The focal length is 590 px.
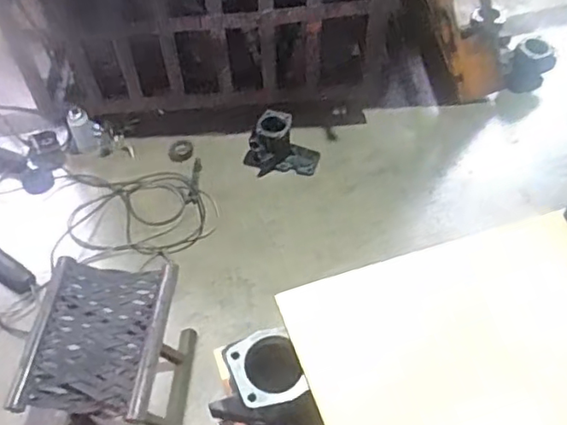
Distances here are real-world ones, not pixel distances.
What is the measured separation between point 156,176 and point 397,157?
0.694m

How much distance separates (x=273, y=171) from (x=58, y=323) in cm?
80.4

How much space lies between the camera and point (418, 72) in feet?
5.906

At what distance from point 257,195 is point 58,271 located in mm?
661

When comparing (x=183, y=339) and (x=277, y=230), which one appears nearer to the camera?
(x=183, y=339)

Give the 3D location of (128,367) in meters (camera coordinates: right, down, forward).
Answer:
(-0.279, 0.279, 1.042)

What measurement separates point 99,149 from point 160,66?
1.084 ft

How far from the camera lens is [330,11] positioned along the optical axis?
1529mm

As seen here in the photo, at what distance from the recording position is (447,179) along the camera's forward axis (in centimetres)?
168.8

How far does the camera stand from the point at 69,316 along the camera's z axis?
3.609ft

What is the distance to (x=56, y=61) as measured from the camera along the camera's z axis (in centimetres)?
171.1

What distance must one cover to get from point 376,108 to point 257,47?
44.4 cm

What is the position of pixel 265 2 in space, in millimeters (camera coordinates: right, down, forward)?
(-47, -521, 1494)

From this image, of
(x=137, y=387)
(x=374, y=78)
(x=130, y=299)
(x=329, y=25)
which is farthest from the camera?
(x=374, y=78)

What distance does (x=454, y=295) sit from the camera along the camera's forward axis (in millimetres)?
762

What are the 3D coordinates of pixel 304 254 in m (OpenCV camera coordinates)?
(0.054, 0.110, 1.546)

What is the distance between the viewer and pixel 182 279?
1.481 meters

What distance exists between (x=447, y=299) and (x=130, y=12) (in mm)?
1165

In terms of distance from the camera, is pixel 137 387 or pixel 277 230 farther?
pixel 277 230

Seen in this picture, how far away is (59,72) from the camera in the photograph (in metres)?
1.736

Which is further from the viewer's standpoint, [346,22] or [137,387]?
[346,22]

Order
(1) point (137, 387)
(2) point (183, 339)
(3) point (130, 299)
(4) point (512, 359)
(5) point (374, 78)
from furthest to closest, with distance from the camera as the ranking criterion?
(5) point (374, 78) → (2) point (183, 339) → (3) point (130, 299) → (1) point (137, 387) → (4) point (512, 359)

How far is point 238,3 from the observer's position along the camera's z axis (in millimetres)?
1489
